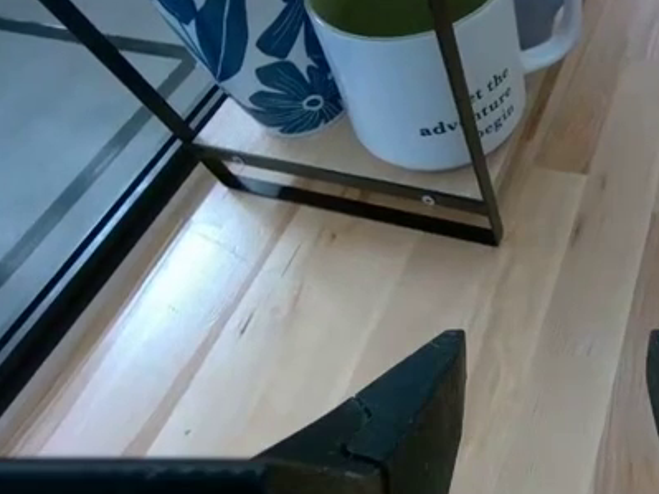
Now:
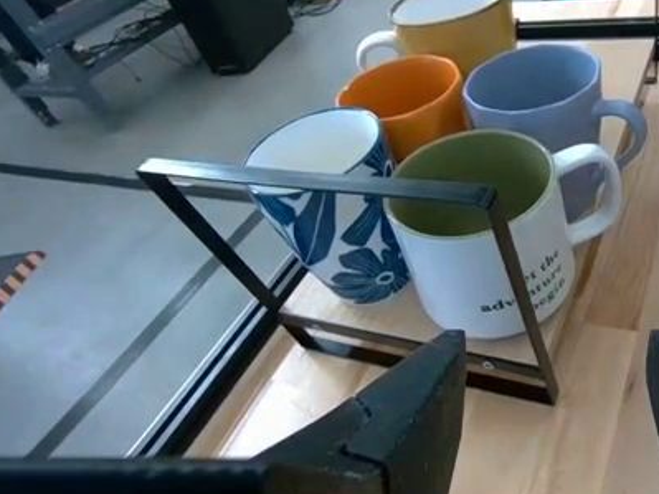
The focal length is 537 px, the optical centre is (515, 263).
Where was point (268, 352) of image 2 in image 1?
[187, 190]
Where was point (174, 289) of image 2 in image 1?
[91, 151]
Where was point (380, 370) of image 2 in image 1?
[312, 212]
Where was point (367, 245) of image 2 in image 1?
[289, 58]
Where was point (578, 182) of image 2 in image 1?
[535, 3]
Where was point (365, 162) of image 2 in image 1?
out of view
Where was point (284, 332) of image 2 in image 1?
[204, 170]
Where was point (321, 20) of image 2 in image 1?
out of view
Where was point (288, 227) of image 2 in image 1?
[188, 25]
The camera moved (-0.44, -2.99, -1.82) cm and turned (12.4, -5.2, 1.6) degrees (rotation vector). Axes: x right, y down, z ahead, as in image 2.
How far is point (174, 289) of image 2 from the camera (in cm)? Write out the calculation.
Match in image 1: (91, 151)
Lens distortion: too large to triangulate
Estimated depth ~ 181.4 cm
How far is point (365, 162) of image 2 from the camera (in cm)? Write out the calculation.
Match in image 1: out of view, so can't triangulate
Estimated depth ~ 29.2 cm
